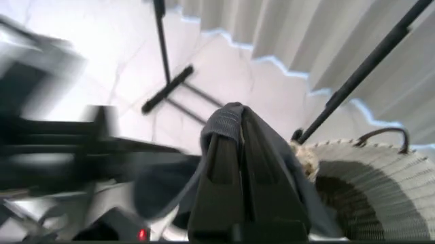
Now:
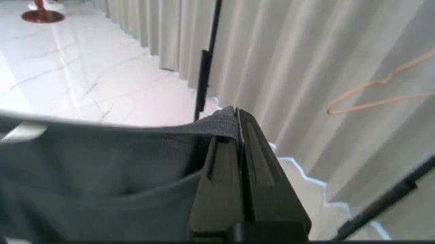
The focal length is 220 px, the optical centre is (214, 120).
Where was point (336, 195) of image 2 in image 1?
[318, 82]
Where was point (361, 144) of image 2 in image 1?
[342, 20]
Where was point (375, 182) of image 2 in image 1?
[356, 59]
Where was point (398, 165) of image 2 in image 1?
[379, 34]
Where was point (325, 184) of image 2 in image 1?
[307, 75]
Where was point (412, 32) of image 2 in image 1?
out of view
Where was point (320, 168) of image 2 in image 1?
[301, 59]
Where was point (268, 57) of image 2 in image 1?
out of view
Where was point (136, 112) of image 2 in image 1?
[91, 41]
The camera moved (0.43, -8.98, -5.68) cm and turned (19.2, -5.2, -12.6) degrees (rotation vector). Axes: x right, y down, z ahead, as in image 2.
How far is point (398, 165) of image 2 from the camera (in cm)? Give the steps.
In image 1: (379, 34)
Lens distortion: too large to triangulate
Depth ≈ 97.6 cm
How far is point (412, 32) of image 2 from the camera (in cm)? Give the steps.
In image 1: out of view, so can't triangulate
Depth ≈ 80.7 cm
